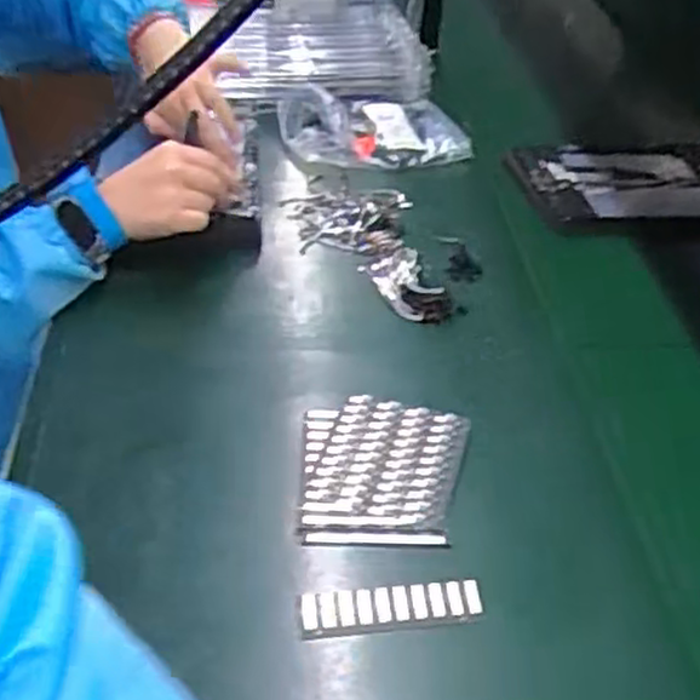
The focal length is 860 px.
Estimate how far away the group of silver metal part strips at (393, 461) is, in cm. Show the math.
Opposite edges: (300, 467), (461, 467)
True span: about 10.4 cm
Span in pixels = 461 - 300 = 161 px
Depth = focal length * true span / span in pixels = 860 * 10.4 / 161 = 55.6 cm
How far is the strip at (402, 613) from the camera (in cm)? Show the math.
Opposite edges: (299, 617), (482, 598)
True span: about 10.2 cm
Span in pixels = sqrt((482 - 299)^2 + (617 - 598)^2) = 184 px
Depth = focal length * true span / span in pixels = 860 * 10.2 / 184 = 47.7 cm
